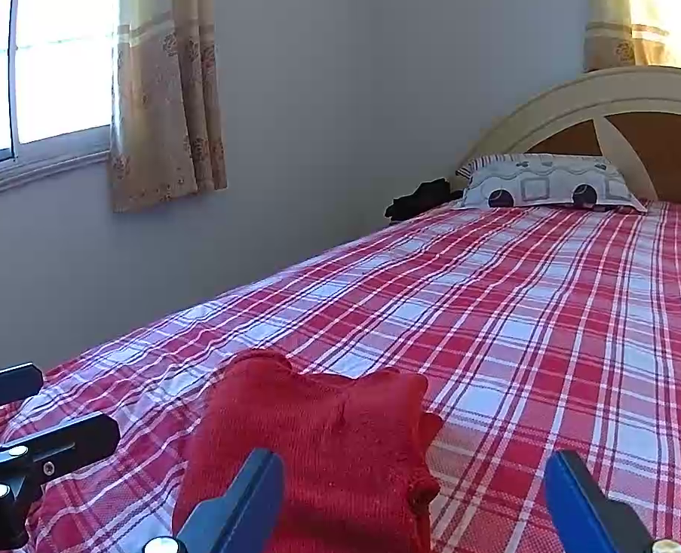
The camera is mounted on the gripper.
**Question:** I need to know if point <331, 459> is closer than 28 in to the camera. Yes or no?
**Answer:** yes

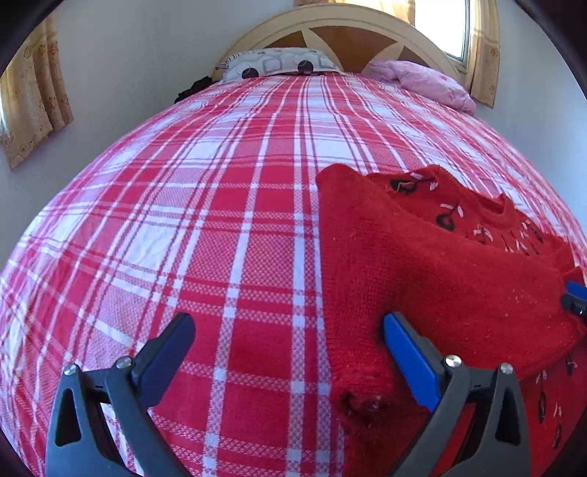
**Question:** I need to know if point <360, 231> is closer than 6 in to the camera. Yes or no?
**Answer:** yes

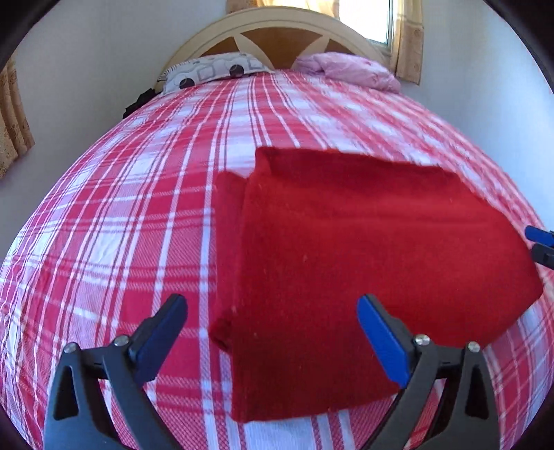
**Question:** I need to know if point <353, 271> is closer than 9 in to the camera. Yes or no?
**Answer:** yes

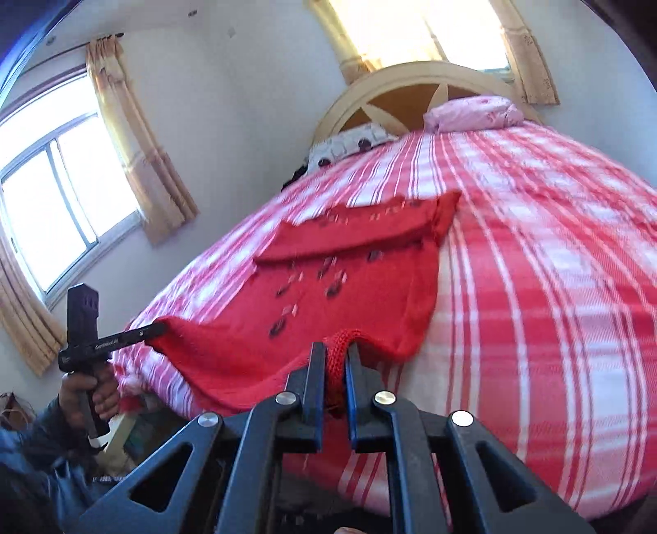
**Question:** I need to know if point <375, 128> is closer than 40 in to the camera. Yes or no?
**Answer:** no

